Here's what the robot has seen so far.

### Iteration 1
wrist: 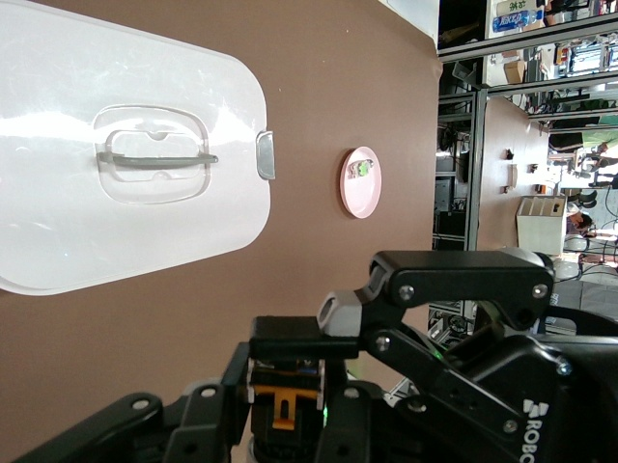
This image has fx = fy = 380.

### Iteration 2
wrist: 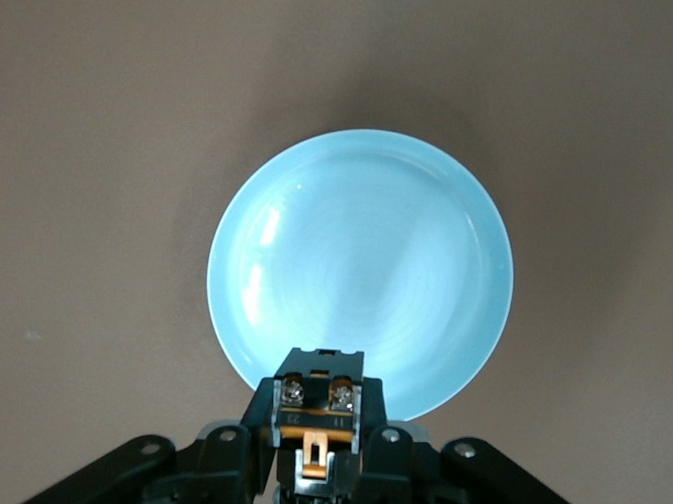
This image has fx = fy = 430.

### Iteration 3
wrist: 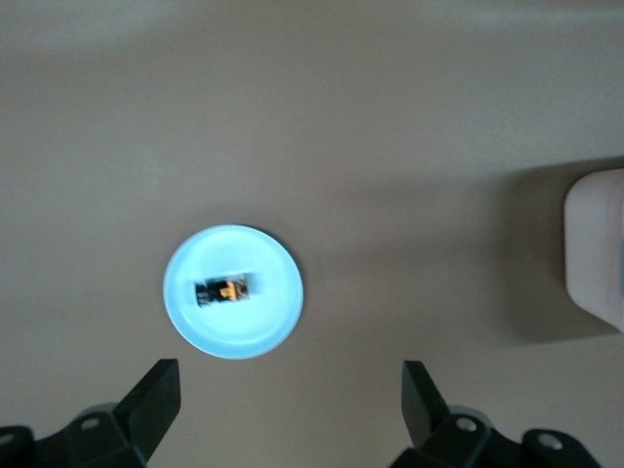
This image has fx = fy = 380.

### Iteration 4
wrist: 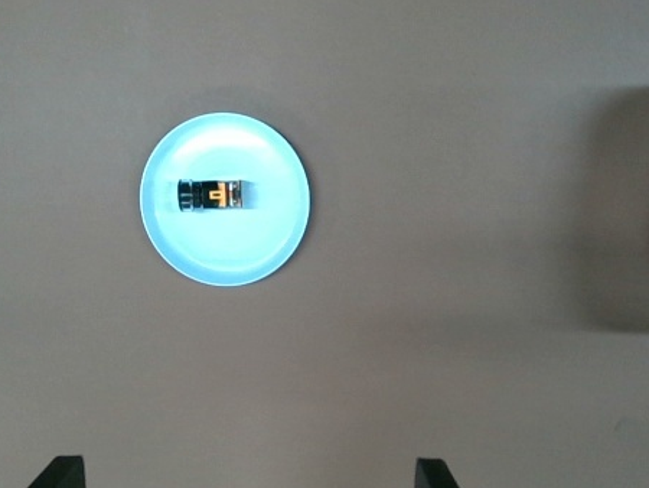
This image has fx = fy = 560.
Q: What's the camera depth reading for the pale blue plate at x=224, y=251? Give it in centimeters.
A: The camera's distance to the pale blue plate at x=224, y=251 comes out to 61.7 centimeters.
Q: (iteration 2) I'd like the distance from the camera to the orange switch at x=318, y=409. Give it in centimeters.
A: The camera is separated from the orange switch at x=318, y=409 by 13.4 centimeters.
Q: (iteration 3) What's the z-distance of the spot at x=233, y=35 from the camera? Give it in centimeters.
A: The spot at x=233, y=35 appears at a camera distance of 47.5 centimeters.
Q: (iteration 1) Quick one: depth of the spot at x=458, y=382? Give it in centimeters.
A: Along the camera's viewing axis, the spot at x=458, y=382 is 12.6 centimeters out.
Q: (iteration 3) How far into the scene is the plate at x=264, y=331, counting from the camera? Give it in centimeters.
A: The plate at x=264, y=331 lies at roughly 52.8 centimeters from the camera.
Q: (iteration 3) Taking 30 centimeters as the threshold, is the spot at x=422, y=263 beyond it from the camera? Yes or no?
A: Yes
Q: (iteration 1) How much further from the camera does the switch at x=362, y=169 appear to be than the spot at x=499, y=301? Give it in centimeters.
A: From the camera, the switch at x=362, y=169 is more distant than the spot at x=499, y=301 by 81.0 centimeters.
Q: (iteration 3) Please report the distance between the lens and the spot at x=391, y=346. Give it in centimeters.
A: The scene depth at the spot at x=391, y=346 is 54.4 centimeters.
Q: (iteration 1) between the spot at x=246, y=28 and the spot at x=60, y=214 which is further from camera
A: Of the spot at x=246, y=28 and the spot at x=60, y=214, the more distant from the viewpoint is the spot at x=246, y=28.
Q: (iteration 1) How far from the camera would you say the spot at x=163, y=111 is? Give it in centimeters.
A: The camera is separated from the spot at x=163, y=111 by 38.1 centimeters.
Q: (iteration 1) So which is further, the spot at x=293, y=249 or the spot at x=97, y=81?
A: Given the spot at x=293, y=249 and the spot at x=97, y=81, the farther one from the lens is the spot at x=293, y=249.
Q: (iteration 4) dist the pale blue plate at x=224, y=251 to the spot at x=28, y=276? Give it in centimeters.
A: Straight-line distance, the pale blue plate at x=224, y=251 to the spot at x=28, y=276: 23.9 centimeters.
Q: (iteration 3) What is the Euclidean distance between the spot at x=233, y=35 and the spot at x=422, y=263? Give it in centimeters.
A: The actual distance between the spot at x=233, y=35 and the spot at x=422, y=263 is close to 39.1 centimeters.
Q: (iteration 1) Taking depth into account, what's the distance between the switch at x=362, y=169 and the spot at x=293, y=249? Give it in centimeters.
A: The actual distance between the switch at x=362, y=169 and the spot at x=293, y=249 is close to 30.2 centimeters.
